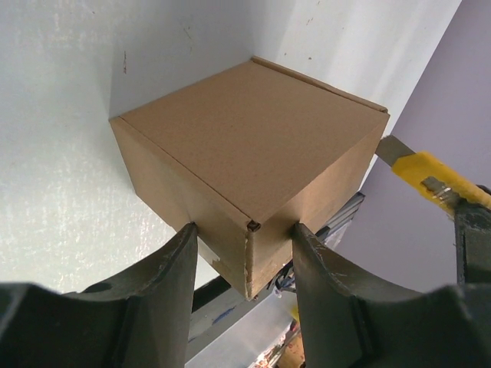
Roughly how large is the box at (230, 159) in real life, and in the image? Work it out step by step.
Actual size ≈ 12.2 cm
Opposite edges: (168, 223), (309, 78)
Size in the image = √((309 - 168)² + (223 - 78)²) = 202 px
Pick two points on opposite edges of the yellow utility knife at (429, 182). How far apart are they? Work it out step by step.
Actual size ≈ 2.1 cm
Opposite edges: (421, 195), (443, 164)
Size in the image = √((443 - 421)² + (195 - 164)²) = 38 px
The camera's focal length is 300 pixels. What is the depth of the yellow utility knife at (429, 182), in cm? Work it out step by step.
Depth = focal length × actual size / size in the image = 300 × 2.1 / 38 = 16.6 cm
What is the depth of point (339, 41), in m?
0.282
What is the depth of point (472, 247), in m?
0.164
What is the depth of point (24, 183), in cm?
13.8
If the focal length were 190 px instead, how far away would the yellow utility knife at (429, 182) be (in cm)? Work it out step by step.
Depth = focal length × actual size / size in the image = 190 × 2.1 / 38 = 10.5 cm
